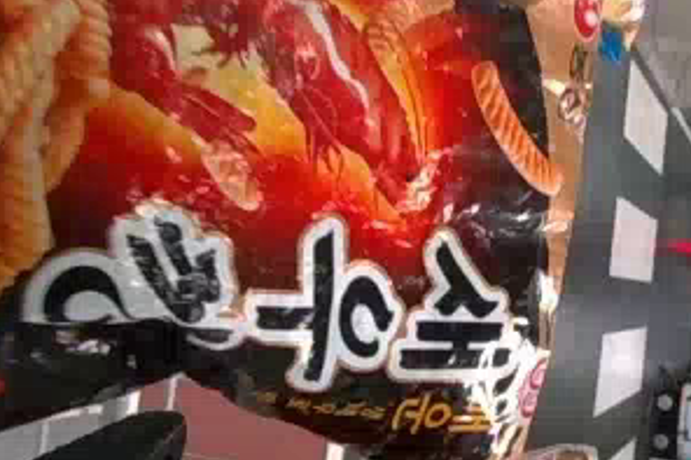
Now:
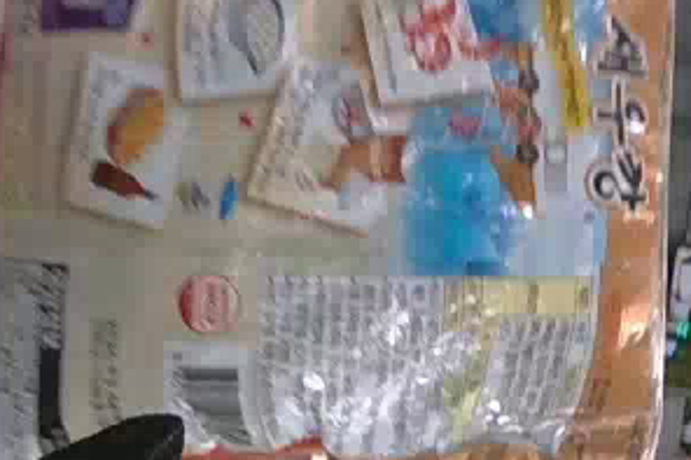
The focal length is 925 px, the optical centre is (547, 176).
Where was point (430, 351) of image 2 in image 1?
out of view
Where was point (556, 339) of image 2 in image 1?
out of view
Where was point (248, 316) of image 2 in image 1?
out of view
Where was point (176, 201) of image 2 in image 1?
out of view
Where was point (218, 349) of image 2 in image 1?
out of view
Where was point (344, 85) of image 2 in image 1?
out of view
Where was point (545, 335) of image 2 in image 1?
out of view
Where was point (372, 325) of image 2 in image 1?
out of view
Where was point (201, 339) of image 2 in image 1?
out of view
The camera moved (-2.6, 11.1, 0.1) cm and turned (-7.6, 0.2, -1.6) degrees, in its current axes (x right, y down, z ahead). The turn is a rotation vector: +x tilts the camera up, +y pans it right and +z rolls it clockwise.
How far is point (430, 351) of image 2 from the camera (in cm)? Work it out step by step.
In image 1: out of view, so can't triangulate
Depth ≈ 23.9 cm
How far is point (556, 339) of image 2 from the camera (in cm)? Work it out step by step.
In image 1: out of view, so can't triangulate
Depth ≈ 24.6 cm
